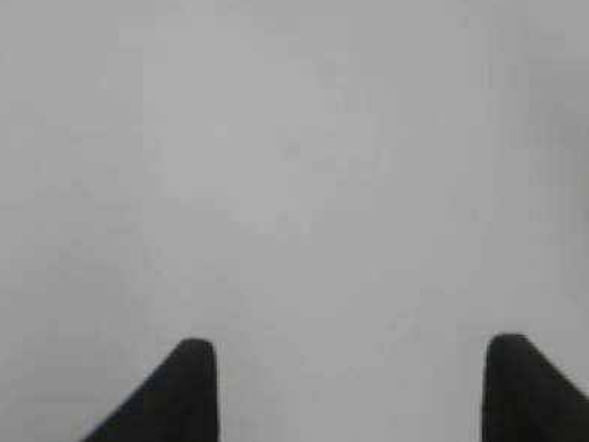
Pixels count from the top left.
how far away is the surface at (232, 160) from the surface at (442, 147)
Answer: 5.5 in
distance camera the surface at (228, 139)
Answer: 18.9 in
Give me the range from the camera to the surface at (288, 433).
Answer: 14.3 in
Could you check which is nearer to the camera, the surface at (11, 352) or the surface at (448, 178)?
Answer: the surface at (11, 352)
